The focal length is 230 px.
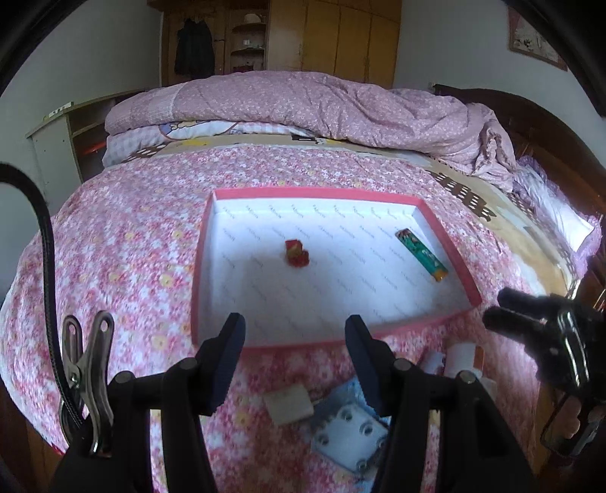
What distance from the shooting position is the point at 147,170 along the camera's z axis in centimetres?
38.0

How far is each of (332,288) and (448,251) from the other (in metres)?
0.165

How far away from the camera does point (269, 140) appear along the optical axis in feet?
2.014

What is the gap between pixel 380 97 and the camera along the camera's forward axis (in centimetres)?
59.7

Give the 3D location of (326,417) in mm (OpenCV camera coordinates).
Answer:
(23, 107, 130)

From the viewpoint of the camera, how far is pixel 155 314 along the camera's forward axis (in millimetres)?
178

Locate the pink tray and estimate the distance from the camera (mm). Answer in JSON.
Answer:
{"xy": [314, 192], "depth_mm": 266}

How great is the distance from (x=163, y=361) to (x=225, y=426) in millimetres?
72

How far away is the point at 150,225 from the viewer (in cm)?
24.4

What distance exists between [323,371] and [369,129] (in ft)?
2.298

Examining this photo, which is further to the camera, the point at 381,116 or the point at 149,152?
the point at 381,116

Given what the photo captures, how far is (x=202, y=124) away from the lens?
1.972 ft

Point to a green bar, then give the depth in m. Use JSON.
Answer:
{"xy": [420, 255], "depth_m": 0.247}

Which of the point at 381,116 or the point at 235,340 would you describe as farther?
the point at 381,116

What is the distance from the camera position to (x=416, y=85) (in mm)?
1792

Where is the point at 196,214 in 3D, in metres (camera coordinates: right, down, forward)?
(-0.118, -0.054, 0.263)

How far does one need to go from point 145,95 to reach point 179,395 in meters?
0.922

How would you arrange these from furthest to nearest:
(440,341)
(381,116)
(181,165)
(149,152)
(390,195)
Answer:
(381,116), (149,152), (181,165), (390,195), (440,341)

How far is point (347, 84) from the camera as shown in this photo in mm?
634
